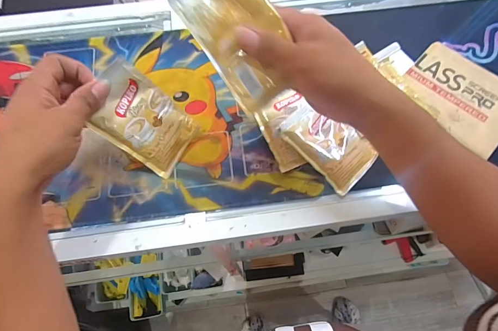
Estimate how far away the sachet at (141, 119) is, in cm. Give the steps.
Edges: (99, 75), (192, 140)
Physical size ≈ 13.4 cm
Apparent size = sqrt((192 - 99)^2 + (140 - 75)^2) = 113 px
Focal length ≈ 320 px
Depth = focal length * physical size / apparent size = 320 * 13.4 / 113 = 37.9 cm
